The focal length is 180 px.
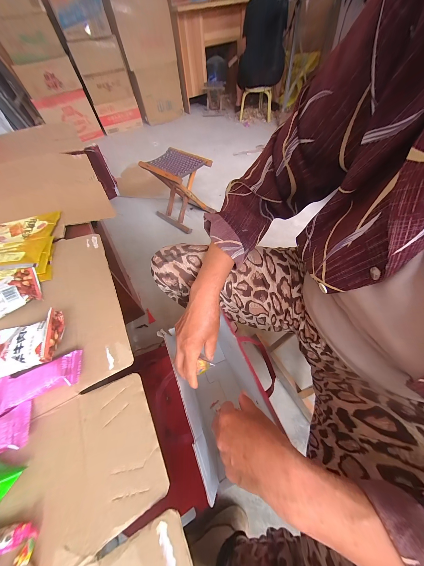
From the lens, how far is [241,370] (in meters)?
0.547

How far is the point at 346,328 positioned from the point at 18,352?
44.8cm

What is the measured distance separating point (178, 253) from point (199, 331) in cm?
16.2

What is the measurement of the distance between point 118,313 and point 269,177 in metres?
0.319

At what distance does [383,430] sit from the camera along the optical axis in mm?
242

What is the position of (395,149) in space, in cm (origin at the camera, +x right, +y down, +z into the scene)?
(14.7, -10.7, 14.6)

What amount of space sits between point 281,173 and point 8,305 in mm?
459

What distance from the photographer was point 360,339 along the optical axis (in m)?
0.260

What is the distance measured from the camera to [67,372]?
0.231 meters

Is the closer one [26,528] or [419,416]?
[26,528]

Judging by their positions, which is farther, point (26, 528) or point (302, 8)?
point (302, 8)

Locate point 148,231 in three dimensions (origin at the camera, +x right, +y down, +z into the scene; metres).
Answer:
(-0.399, -0.324, 1.150)

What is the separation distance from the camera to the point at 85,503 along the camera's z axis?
0.182 m

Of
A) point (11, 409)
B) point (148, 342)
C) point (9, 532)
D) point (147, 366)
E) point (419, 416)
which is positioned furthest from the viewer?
point (148, 342)

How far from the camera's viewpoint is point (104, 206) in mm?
623

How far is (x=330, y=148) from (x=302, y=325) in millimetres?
304

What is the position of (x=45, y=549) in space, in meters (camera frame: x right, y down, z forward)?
(-0.150, 0.240, 0.163)

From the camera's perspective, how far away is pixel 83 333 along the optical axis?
0.925 ft

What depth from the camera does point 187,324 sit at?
29.5 cm

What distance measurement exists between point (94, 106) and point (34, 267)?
260.5cm

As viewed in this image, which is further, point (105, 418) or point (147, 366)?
point (147, 366)

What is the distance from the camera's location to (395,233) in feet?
0.472

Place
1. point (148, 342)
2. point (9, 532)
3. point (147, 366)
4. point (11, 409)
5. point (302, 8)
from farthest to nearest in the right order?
point (302, 8) → point (148, 342) → point (147, 366) → point (11, 409) → point (9, 532)
